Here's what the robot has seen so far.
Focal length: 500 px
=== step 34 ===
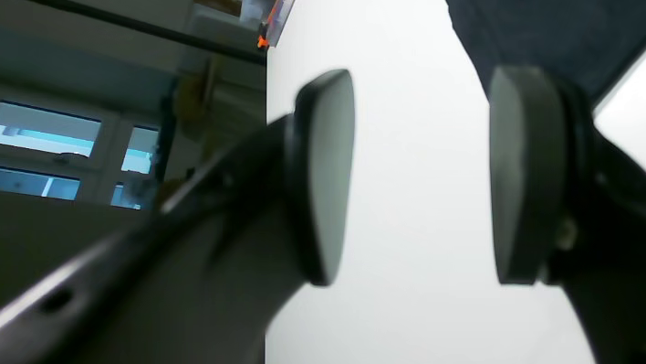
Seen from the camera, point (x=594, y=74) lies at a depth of 18 cm.
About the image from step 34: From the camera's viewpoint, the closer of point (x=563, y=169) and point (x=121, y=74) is point (x=563, y=169).
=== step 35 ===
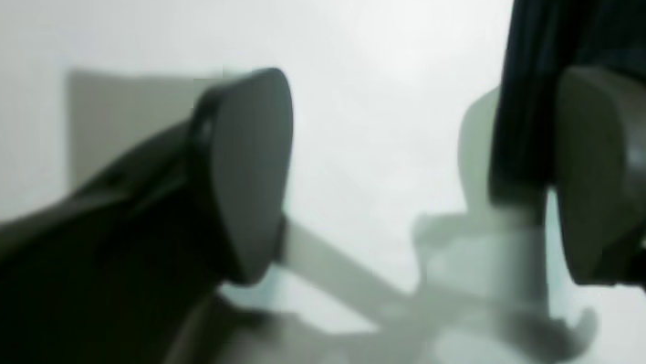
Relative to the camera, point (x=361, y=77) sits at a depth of 13 cm.
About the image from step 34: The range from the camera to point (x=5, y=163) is 305 cm.
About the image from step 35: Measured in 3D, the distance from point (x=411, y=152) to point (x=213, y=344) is 7 cm.
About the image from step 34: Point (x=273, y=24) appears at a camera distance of 91 cm.
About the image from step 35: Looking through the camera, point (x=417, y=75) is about 12 cm away.
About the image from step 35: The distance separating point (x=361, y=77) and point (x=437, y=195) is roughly 4 cm.
